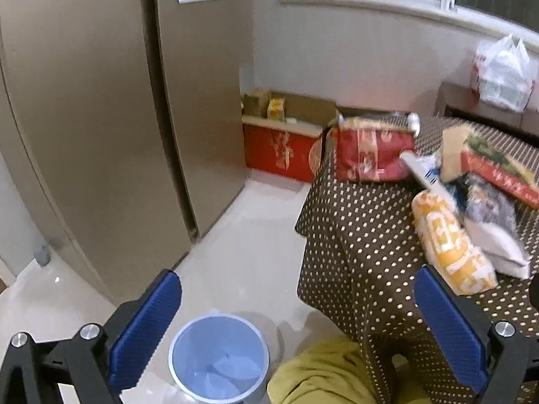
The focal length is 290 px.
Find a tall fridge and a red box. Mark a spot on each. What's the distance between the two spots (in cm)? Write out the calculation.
Tall fridge: pixel (106, 35), depth ≈ 53.3 cm
Red box: pixel (286, 147), depth ≈ 147.1 cm
Gap across the image ≈ 45.3 cm
Depth gap = 147.1 − 53.3 = 93.8 cm
Total distance = √(gap across the image² + depth gap²) = √(45.3² + 93.8²) = 104.2 cm
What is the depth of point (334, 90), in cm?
144.5
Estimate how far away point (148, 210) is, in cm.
86.8
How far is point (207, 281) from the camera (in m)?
1.04
